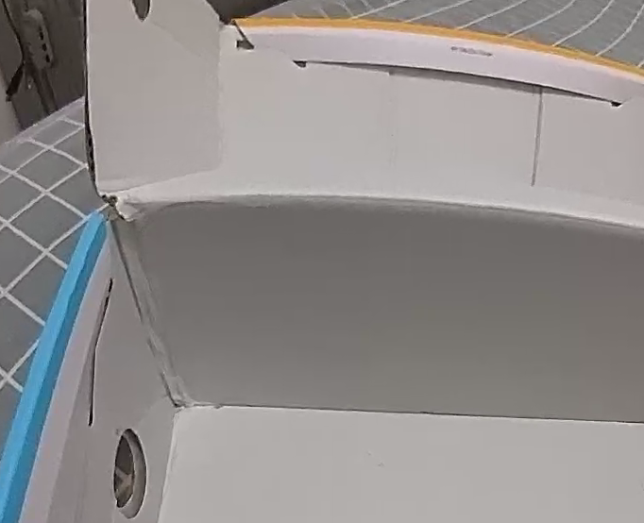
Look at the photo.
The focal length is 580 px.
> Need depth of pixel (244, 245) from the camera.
about 198 mm
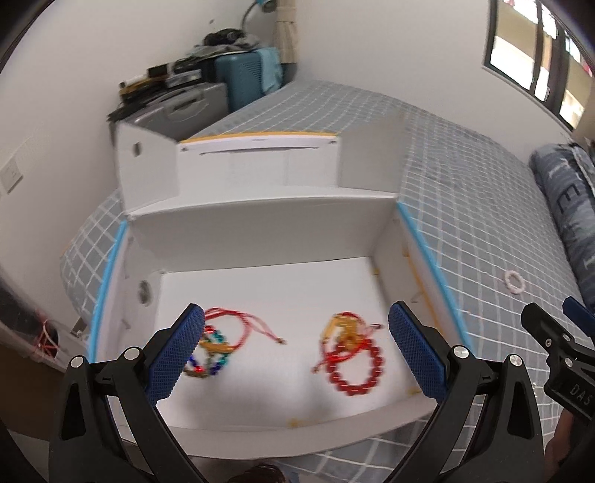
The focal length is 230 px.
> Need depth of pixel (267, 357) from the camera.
about 247 mm
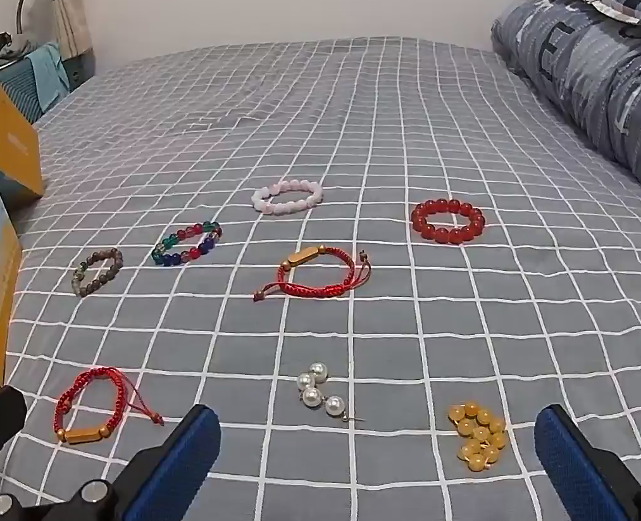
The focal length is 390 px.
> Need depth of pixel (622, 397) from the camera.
about 199 mm
